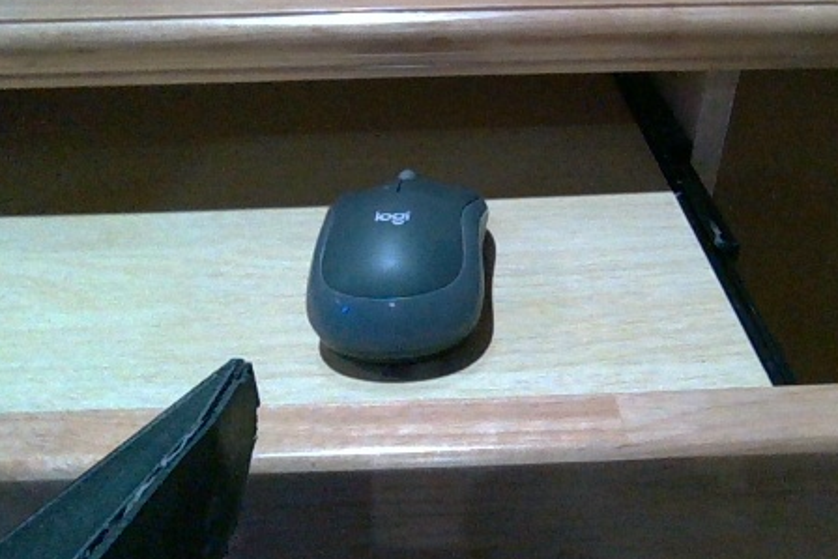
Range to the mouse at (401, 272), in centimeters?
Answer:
22.6 centimeters
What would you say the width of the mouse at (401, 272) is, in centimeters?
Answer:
5.5 centimeters
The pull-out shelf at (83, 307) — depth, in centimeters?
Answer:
26.2 centimeters
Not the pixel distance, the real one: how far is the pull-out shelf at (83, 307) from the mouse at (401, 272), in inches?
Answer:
4.9 inches
